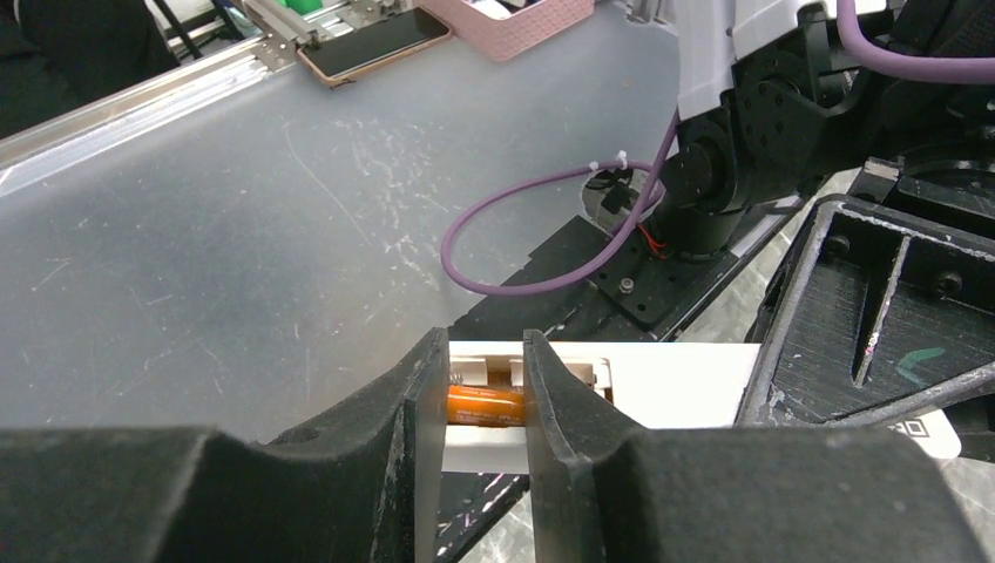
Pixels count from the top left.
### If I wanted my jaws lined up with the orange battery, how far would I slide sideways?
0.1 centimetres left

